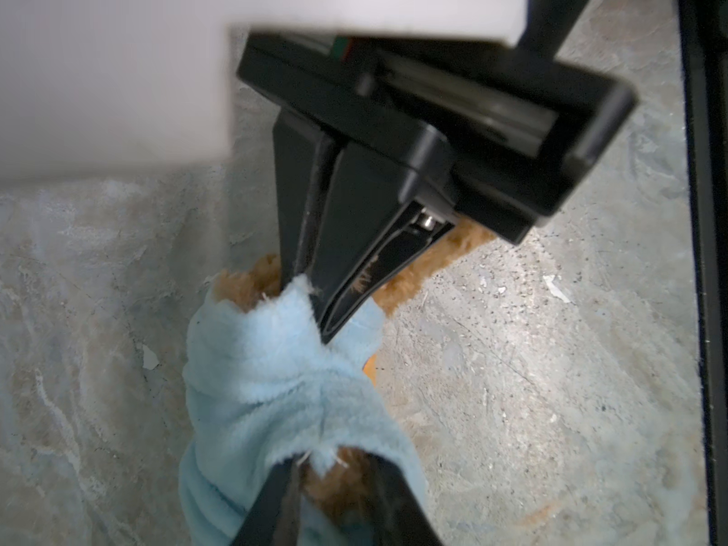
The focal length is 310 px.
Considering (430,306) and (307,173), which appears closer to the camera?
(307,173)

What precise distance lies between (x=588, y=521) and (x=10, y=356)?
475 millimetres

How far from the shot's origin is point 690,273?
22.6cm

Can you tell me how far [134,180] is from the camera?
0.26 m

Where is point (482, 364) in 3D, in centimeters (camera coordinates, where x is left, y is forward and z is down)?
(-8.3, 22.6, 6.1)

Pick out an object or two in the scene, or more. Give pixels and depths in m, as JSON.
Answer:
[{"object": "light blue shirt", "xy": [273, 378], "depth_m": 0.091}]

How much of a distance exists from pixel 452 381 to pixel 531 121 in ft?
0.62

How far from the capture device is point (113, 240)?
0.25 metres

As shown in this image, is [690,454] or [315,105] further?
[690,454]

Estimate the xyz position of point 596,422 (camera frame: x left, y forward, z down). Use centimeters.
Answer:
(-15.4, 21.8, 9.3)

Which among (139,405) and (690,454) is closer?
(690,454)

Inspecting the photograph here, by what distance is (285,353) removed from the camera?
0.09m

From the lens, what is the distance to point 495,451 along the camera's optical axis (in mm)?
219

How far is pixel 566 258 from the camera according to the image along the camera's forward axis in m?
0.23

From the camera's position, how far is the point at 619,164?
0.776 feet

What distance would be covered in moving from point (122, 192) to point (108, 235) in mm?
38

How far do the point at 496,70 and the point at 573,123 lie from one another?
1.8cm

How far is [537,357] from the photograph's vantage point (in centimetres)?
22.5
